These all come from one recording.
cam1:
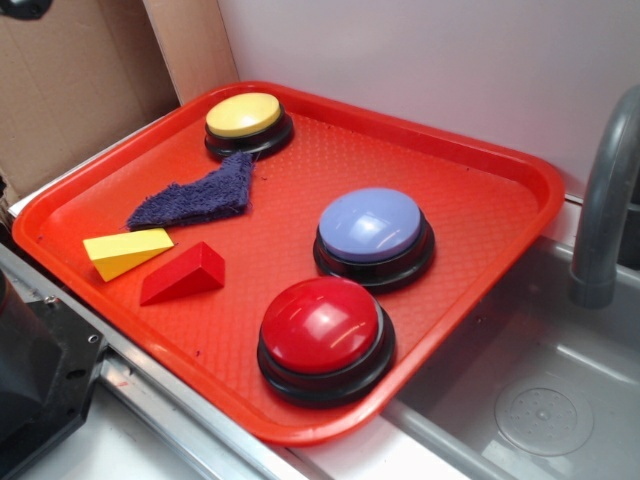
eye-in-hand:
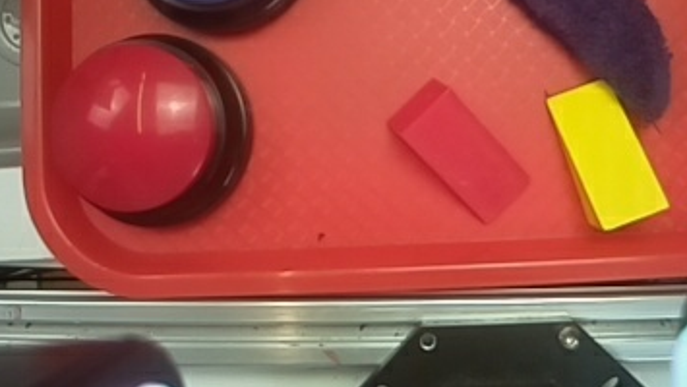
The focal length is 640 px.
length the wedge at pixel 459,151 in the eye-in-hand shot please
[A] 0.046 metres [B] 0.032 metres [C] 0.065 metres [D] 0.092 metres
C

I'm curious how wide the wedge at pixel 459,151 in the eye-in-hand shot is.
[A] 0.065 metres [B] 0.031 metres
B

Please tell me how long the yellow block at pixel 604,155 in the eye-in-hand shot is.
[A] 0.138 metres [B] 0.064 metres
B

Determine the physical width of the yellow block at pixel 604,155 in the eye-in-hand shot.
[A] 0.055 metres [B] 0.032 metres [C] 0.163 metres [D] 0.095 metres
B

